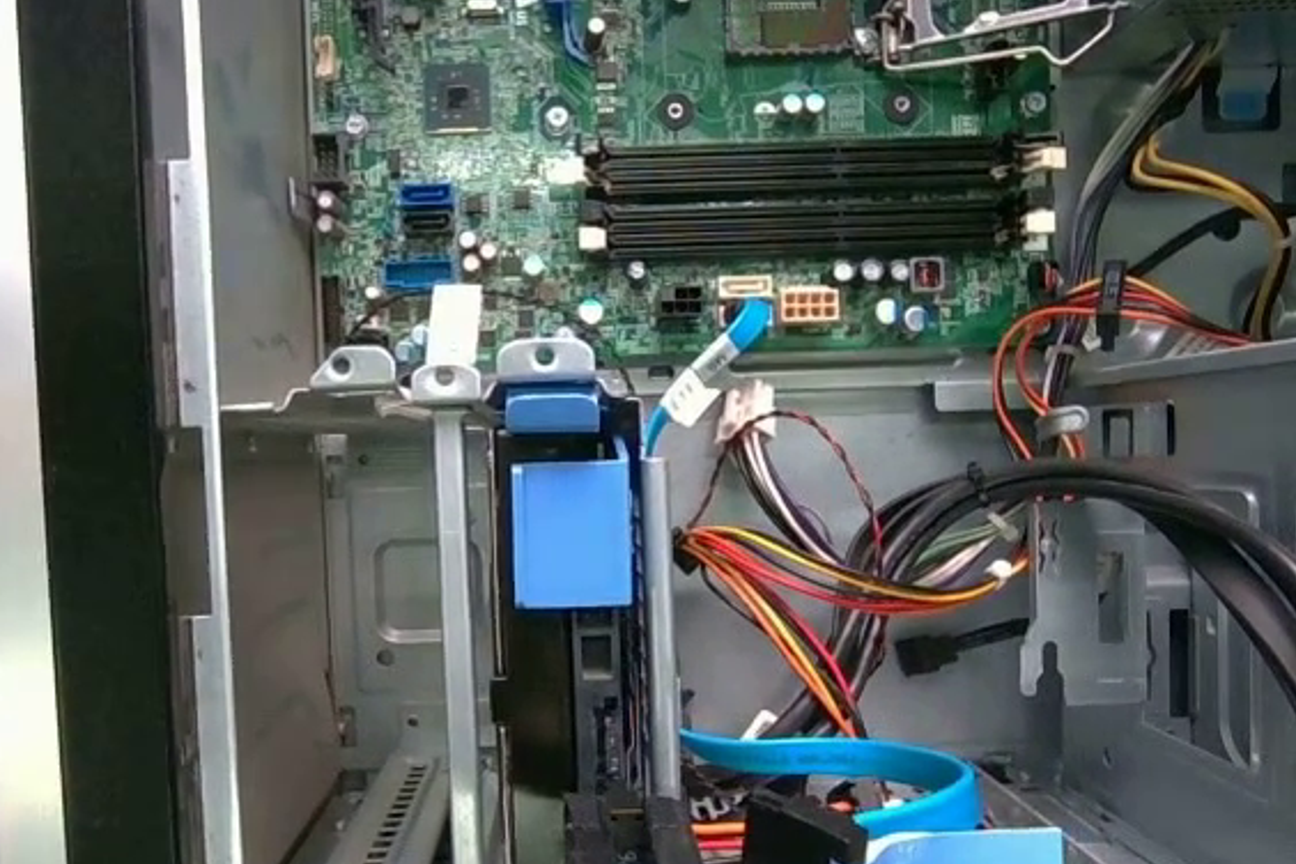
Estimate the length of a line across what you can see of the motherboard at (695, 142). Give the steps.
Real size: about 23.5 cm
Edges: (315, 142), (1046, 142)
Apparent size = 1046 - 315 = 731 px
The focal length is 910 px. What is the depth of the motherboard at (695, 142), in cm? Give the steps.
Distance from the camera = focal length * real size / apparent size = 910 * 23.5 / 731 = 29.3 cm
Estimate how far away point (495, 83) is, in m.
0.299
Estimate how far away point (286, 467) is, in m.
0.274
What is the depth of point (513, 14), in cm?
29.9
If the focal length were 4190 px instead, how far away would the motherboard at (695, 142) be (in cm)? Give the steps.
Distance from the camera = focal length * real size / apparent size = 4190 * 23.5 / 731 = 134.7 cm
